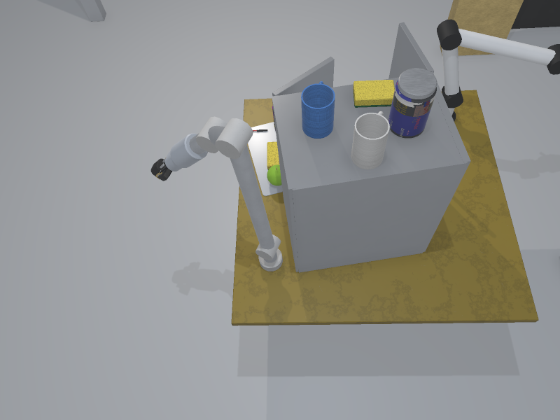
Prompt: Estimate the distance between the camera and the point at (271, 142). Give it in m. Round it. Leave out the unit.
Response: 1.7

Prompt: Would you say the sponge at (373, 93) is behind the point at (489, 82), depth-wise, from the camera's view?
Response: Nope

Prompt: Give the 3D distance separating the sponge at (373, 93) and the point at (12, 225). Give it in m. Round it. Leave out the unit.
Response: 2.1

Prompt: Depth-wise, the jar at (412, 102) or the point at (453, 211): which comes first?
Response: jar at (412, 102)

Prompt: How far does the mug at (318, 117) lie from the point of view of this shot, in m? Round it. Leave out the unit.
Response: 1.0

Prompt: is the camera less than 3.4 metres away from the point at (12, 225)
Response: Yep

Prompt: From this vantage point, how far off is the point at (229, 198), in m? Round it. Leave out the unit.
Response: 2.4

Prompt: Compare the depth of the point at (340, 99) and the point at (396, 237); which is closer to the camera?
Response: point at (340, 99)

